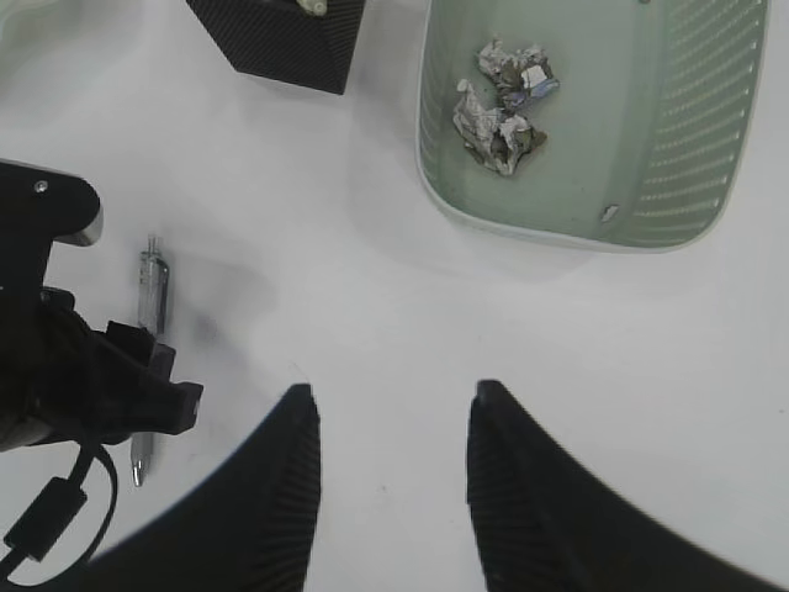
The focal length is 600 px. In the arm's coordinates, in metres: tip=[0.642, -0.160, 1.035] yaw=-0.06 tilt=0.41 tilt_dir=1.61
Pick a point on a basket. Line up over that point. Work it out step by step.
Basket: at (647, 116)
Spot straight below the gripper: (400, 306)
Error right in the picture ≈ 0.150 m
Error up in the picture ≈ 0.115 m
Picture right, in the arm's axes = (cos(yaw), sin(yaw)) = (cos(-0.06), sin(-0.06)) = (0.998, -0.060)
Picture up, in the arm's axes = (-sin(yaw), cos(yaw)) = (0.060, 0.998)
Move = error right * picture right + error up * picture up = 0.150 * (0.998, -0.060) + 0.115 * (0.060, 0.998) = (0.157, 0.106) m
Target = tip + move = (0.642, -0.160) + (0.157, 0.106) = (0.799, -0.054) m
Distance to move = sqrt(0.157^2 + 0.106^2) = 0.189 m
Already lined up (within 0.02 m)? 0.189 >= 0.02, so no
